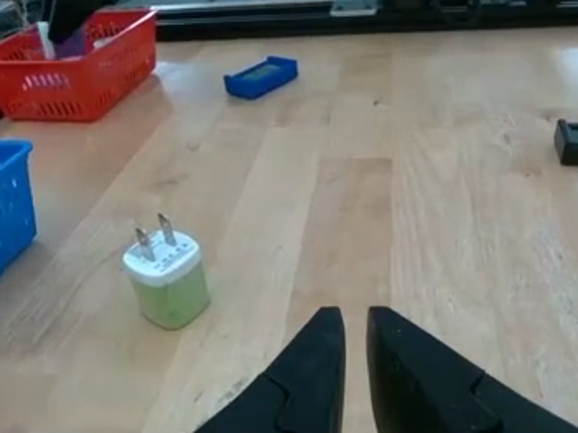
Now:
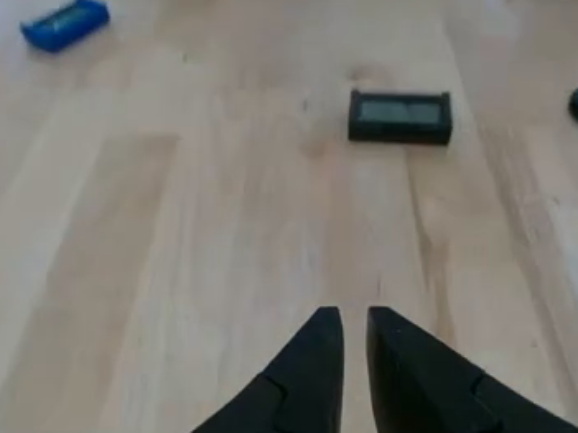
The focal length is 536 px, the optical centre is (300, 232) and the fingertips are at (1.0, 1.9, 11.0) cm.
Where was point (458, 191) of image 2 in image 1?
out of view
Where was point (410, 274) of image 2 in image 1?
out of view
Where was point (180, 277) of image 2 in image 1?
[431, 268]
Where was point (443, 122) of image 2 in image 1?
out of view
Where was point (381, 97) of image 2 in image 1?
out of view
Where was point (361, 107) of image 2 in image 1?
[571, 134]
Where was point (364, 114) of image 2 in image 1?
[577, 139]
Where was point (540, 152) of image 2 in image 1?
out of view
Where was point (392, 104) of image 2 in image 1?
out of view
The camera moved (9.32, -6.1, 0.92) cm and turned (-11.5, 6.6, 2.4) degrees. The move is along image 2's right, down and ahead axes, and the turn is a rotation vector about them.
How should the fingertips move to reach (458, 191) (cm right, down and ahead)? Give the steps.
Match in image 1: out of view, so can't triangulate
Depth by eye: about 29.5 cm
Right of the camera = (x - centre x) * depth / focal length = (458 - 300) * 29.5 / 536 = 8.7 cm
Down from the camera = (y - centre y) * depth / focal length = (191 - 232) * 29.5 / 536 = -2.3 cm
From the fingertips = (right, down, depth) - fingertips = (8.7, -2.3, 29.5) - (1.0, 1.9, 11.0) = (7.7, -4.2, 18.5) cm
Would closing now pinch that exact spot? no
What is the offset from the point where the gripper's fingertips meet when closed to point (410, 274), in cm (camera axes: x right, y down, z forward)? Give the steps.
Match in image 1: out of view, so can't triangulate
Depth by eye: about 25.9 cm
Right of the camera = (x - centre x) * depth / focal length = (410 - 300) * 25.9 / 536 = 5.3 cm
Down from the camera = (y - centre y) * depth / focal length = (274 - 232) * 25.9 / 536 = 2.0 cm
From the fingertips = (right, down, depth) - fingertips = (5.3, 2.0, 25.9) - (1.0, 1.9, 11.0) = (4.3, 0.1, 14.9) cm
Would closing now pinch that exact spot? no
